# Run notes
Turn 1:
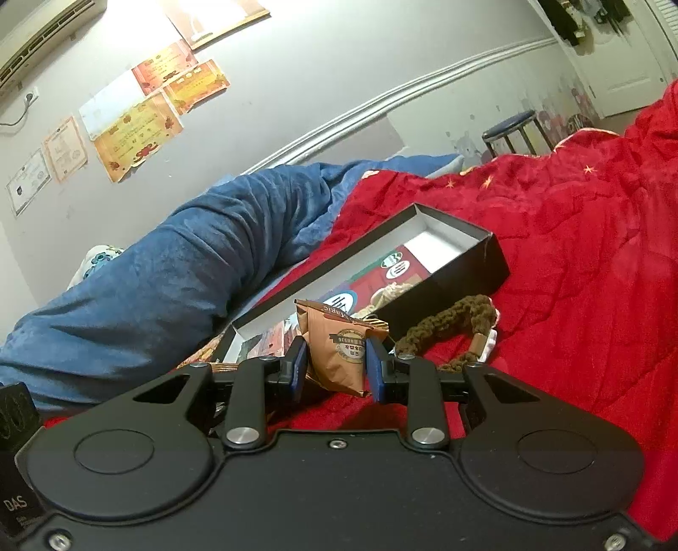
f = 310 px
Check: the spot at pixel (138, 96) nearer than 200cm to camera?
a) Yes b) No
a
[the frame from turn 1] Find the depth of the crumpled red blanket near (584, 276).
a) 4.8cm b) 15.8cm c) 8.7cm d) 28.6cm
b
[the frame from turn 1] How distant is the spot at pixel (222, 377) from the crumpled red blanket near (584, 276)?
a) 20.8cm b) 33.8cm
a
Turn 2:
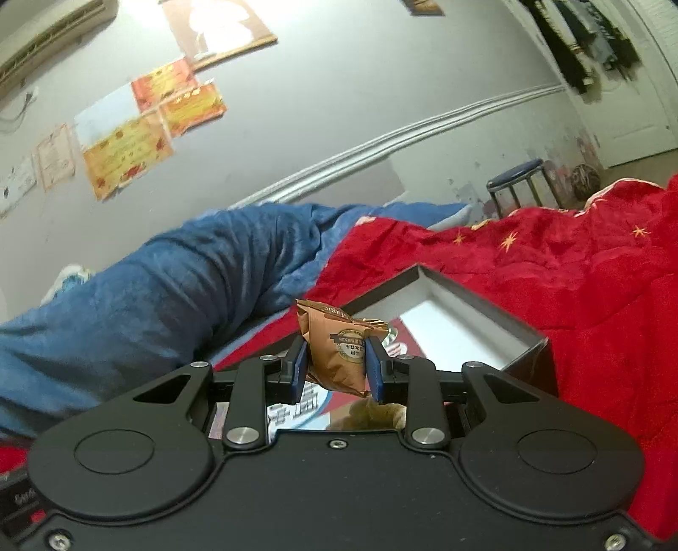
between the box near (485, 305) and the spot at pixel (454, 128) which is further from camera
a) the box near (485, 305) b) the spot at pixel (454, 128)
b
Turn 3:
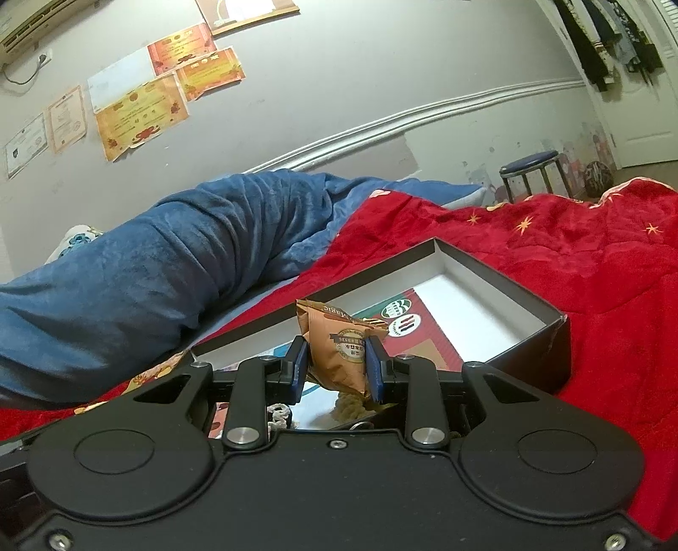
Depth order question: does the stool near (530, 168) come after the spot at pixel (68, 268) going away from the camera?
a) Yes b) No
a
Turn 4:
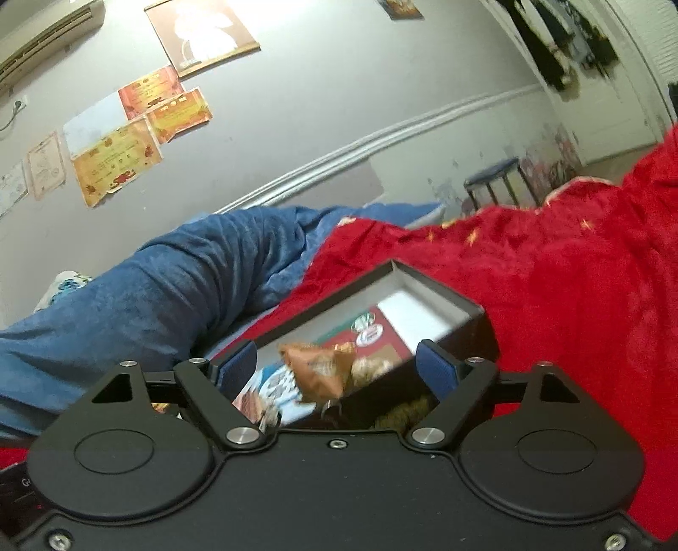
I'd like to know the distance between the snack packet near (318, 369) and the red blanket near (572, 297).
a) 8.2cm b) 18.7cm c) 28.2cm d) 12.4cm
b
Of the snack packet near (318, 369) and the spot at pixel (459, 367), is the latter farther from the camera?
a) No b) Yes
a
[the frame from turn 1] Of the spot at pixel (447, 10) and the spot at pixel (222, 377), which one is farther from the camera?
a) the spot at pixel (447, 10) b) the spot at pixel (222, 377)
a
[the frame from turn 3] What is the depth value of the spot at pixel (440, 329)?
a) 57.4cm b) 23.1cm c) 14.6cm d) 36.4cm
b
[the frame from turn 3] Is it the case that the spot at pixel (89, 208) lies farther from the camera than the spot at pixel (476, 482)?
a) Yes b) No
a
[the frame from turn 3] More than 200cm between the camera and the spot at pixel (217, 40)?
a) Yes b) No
b
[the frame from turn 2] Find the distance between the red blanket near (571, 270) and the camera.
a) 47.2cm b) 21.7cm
b
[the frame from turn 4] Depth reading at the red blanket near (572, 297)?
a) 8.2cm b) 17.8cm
b
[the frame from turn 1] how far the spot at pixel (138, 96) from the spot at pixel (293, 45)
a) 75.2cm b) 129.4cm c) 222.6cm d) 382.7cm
a
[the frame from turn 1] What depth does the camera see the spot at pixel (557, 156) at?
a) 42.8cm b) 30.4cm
b
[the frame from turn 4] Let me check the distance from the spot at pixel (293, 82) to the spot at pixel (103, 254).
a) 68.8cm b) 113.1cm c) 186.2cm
b
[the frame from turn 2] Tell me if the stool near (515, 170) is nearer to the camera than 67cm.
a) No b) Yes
a
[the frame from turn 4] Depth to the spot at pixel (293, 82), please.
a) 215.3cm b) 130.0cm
b
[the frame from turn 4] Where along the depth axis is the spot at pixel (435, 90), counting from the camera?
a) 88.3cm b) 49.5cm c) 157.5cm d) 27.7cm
c
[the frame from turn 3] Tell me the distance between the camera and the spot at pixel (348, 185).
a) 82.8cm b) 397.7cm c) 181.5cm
a
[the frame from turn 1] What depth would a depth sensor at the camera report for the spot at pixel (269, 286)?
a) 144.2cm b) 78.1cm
b
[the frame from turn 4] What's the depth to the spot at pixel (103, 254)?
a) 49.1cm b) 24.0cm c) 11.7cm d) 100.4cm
d
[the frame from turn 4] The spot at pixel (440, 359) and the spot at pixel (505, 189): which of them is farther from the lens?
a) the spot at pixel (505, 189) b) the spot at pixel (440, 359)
a
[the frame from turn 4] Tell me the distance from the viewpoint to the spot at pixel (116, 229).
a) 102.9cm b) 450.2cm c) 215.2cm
a
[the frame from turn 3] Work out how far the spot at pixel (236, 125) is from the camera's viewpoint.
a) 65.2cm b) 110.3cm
b
